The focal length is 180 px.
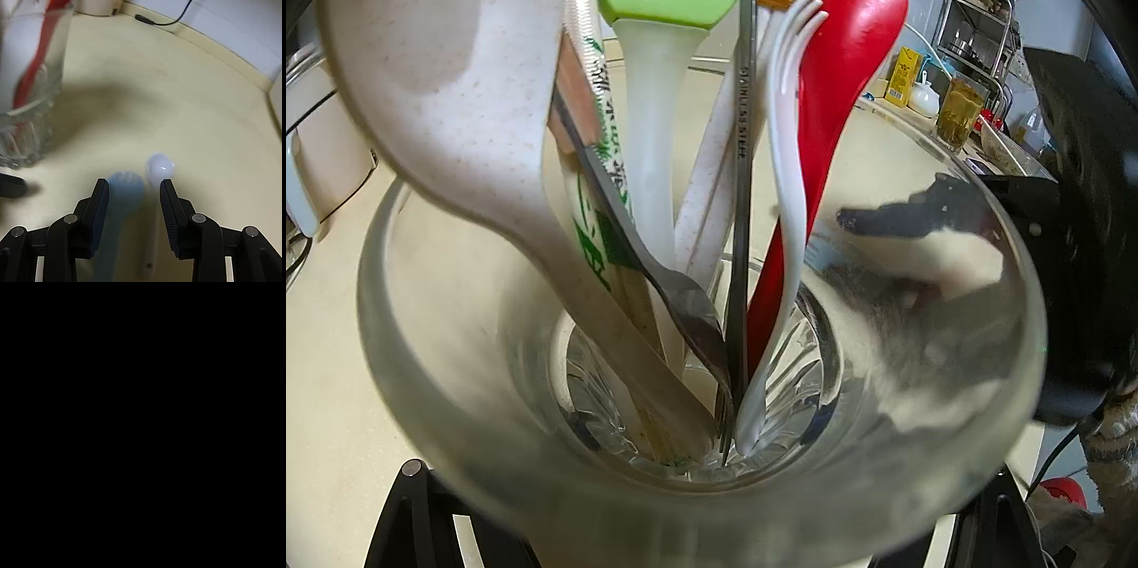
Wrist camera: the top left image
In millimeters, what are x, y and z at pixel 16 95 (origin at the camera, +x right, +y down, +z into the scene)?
(-62, -23, 74)

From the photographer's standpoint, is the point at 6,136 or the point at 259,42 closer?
the point at 6,136

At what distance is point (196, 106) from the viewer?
0.25 meters

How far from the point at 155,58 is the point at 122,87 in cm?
13.5

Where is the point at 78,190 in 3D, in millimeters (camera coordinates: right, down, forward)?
(-45, 36, 124)

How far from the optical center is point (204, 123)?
227 millimetres

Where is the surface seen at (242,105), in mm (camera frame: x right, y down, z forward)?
(200, -67, 313)

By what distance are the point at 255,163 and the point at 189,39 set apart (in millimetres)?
427

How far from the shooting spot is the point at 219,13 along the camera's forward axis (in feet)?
1.29

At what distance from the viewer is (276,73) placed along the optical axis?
42.1 cm

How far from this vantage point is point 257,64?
17.18 inches

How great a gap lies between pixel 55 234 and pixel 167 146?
0.14 metres

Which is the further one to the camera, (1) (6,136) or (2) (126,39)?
(2) (126,39)

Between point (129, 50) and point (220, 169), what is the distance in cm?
25.2

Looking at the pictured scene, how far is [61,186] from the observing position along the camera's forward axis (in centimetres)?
12.1

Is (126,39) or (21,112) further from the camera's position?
(126,39)

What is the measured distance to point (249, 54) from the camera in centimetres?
43.0

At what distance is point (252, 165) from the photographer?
20.8 centimetres

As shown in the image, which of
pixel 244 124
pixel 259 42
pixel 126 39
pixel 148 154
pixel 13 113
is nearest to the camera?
pixel 13 113

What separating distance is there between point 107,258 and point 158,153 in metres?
0.10

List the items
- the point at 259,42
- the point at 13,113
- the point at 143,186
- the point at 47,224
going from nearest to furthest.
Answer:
the point at 13,113, the point at 47,224, the point at 143,186, the point at 259,42

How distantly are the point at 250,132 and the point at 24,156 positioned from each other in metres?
0.30

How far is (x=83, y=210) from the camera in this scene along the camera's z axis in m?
0.09
